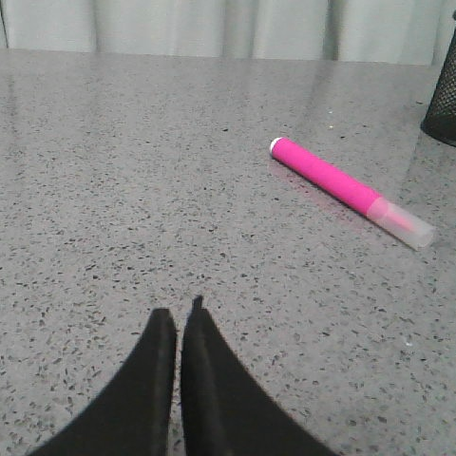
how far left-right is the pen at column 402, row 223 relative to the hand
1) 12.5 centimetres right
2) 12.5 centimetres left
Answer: 1
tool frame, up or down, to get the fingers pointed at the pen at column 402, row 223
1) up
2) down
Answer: 2
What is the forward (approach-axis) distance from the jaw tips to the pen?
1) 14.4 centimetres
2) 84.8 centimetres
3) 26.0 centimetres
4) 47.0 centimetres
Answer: 1
